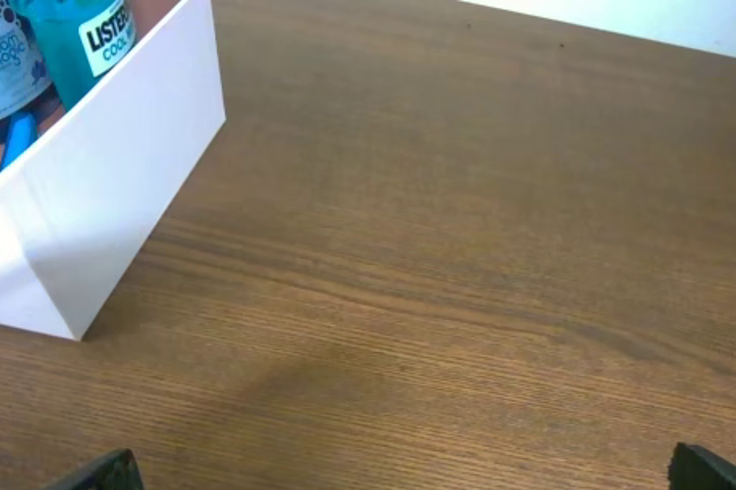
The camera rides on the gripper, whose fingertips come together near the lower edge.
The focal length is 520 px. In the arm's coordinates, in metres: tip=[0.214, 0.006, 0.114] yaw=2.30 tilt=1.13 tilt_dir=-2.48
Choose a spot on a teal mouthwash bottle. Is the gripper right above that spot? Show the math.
Teal mouthwash bottle: at (84, 29)
Where the gripper would land: below the image
Error right in the image ≈ -0.138 m
Error up in the image ≈ 0.203 m
Image right, in the arm's axes = (cos(yaw), sin(yaw)) = (cos(2.30), sin(2.30)) = (-0.666, 0.746)
Image up, in the arm's axes = (-sin(yaw), cos(yaw)) = (-0.746, -0.666)
Move = error right × image right + error up × image up = -0.138 × (-0.666, 0.746) + 0.203 × (-0.746, -0.666) = (-0.060, -0.238) m
Goal = tip + move = (0.214, 0.006) + (-0.060, -0.238) = (0.154, -0.232) m
Length of the move = √((-0.060)² + (-0.238)²) = 0.245 m
Lined up (within 0.02 m)? 0.245 ≥ 0.02, so no
